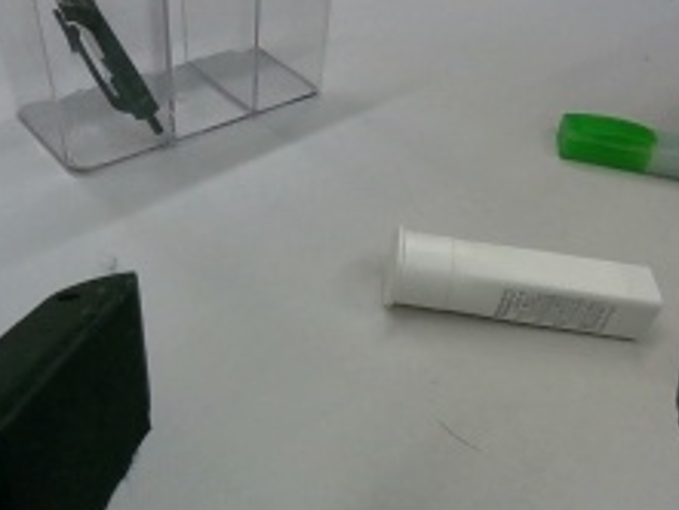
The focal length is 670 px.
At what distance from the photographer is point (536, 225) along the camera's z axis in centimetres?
27.0

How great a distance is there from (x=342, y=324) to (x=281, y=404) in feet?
0.12

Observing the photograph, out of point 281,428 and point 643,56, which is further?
point 643,56

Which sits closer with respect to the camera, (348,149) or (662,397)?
(662,397)

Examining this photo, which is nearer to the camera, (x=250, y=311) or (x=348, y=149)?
(x=250, y=311)

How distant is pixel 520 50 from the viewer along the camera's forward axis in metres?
0.40

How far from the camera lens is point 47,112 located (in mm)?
251

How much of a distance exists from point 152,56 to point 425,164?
0.12m

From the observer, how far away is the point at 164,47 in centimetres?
25.0

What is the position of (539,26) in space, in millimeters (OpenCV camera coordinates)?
(130, -148, 428)

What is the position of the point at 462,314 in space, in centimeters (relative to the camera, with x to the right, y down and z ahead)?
(4.2, 2.0, 22.4)

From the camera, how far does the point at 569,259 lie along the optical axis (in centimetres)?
22.1

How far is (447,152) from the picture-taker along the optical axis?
0.996 ft

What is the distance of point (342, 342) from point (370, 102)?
0.509ft

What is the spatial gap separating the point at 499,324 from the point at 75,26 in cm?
17.5

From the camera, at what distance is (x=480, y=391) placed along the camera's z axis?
204 millimetres

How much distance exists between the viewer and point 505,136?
0.32 metres
